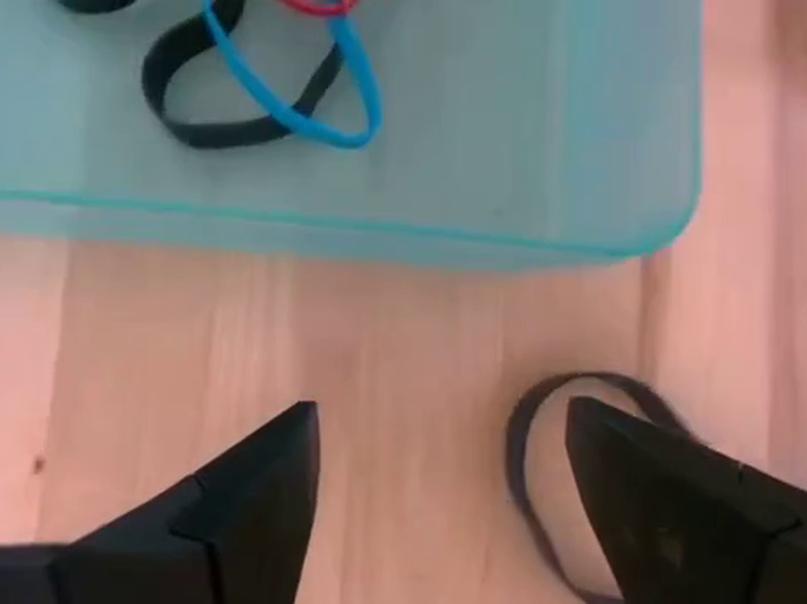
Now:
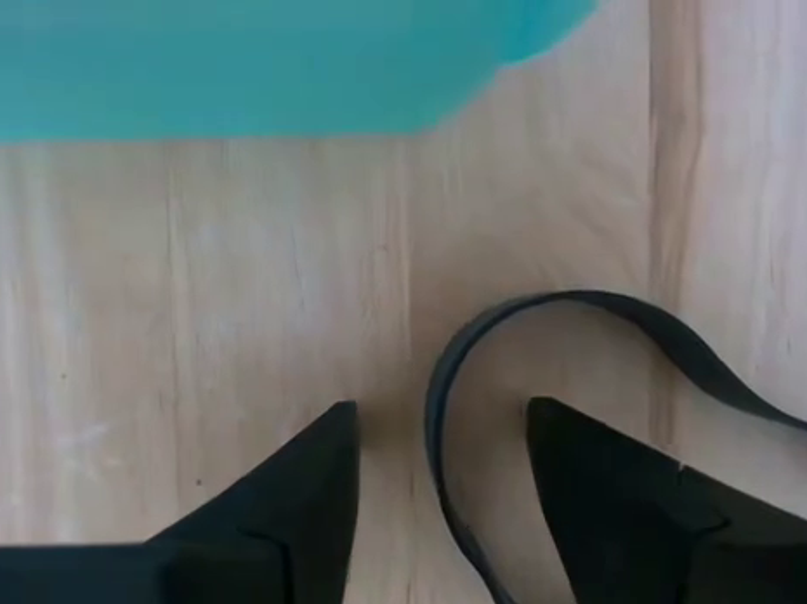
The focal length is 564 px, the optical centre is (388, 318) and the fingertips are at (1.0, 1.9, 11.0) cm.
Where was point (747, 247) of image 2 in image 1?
[691, 356]
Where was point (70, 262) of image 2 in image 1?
[298, 326]
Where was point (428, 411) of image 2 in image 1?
[509, 443]
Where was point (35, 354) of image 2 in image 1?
[269, 378]
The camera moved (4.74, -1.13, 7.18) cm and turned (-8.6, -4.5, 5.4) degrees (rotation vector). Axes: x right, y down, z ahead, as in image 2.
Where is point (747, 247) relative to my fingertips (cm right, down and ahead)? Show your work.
Match in image 1: (691, 356)
Lens distortion: small
Corrected for the turn = (691, 356) rotated by (8.6, 4.5, -5.4) degrees = (751, 239)
Shift in y = 239 - 247 = -8 px, too small to triangulate
Depth ≈ 11.0 cm
Right of the camera = (x - centre x) · depth / focal length = (747 - 388) · 11.0 / 564 = 7.0 cm
Down from the camera = (y - centre y) · depth / focal length = (247 - 318) · 11.0 / 564 = -1.4 cm
From the fingertips = (right, down, depth) - fingertips = (7.0, -1.4, 11.0) - (1.0, 1.9, 11.0) = (6.0, -3.3, 0.0) cm
Between the fingers? no
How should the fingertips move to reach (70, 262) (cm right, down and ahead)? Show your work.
Match in image 1: (298, 326)
Lens distortion: small
Corrected for the turn = (298, 326) rotated by (8.6, 4.5, -5.4) degrees = (340, 248)
Shift in x = 340 - 70 = 270 px
Pixels from centre = 340 - 388 = -48 px
Depth = (focal length · move right - pixels from centre · move ahead) / shift = (564 · 4.74 - (-48) · 7.18) / 270 = (2673.36 - (-344.64)) / 270 = 3018 / 270 = 11.2 cm
Right of the camera = (x - centre x) · depth / focal length = (70 - 388) · 11.2 / 564 = -6.3 cm
Down from the camera = (y - centre y) · depth / focal length = (262 - 318) · 11.2 / 564 = -1.1 cm
From the fingertips = (right, down, depth) - fingertips = (-6.3, -1.1, 11.2) - (1.0, 1.9, 11.0) = (-7.3, -3.0, 0.2) cm
Between the fingers? no
